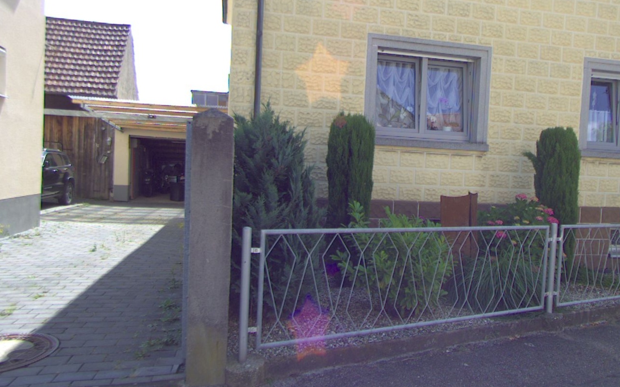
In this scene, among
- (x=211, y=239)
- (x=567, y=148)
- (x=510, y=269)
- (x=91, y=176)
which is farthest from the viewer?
(x=91, y=176)

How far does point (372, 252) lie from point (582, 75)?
5251mm

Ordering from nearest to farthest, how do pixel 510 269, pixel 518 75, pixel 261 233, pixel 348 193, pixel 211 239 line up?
pixel 211 239 < pixel 261 233 < pixel 510 269 < pixel 348 193 < pixel 518 75

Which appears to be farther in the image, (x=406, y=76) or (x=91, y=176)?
(x=91, y=176)

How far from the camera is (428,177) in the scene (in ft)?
22.5

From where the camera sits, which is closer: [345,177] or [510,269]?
[510,269]

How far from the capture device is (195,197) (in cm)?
304

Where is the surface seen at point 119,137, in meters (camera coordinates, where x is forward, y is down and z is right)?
(19.65, -2.16, -7.65)

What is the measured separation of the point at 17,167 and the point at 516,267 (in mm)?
9268

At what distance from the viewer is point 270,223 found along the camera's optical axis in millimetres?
3946

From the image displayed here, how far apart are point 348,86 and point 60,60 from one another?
17.0 metres

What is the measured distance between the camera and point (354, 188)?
5577mm

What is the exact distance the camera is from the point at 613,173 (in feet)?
24.4

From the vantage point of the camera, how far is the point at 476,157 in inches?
276

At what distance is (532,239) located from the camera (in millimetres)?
5908

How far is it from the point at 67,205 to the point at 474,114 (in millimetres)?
12498

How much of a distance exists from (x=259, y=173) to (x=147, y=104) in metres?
12.6

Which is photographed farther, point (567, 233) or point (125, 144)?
point (125, 144)

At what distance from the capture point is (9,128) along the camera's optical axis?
915cm

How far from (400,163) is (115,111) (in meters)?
11.0

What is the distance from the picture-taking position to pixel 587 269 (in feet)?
22.0

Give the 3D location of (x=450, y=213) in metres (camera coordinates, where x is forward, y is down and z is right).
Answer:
(5.34, 0.21, 1.60)

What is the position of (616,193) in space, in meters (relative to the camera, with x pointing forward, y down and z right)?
(7.48, 0.00, 4.97)
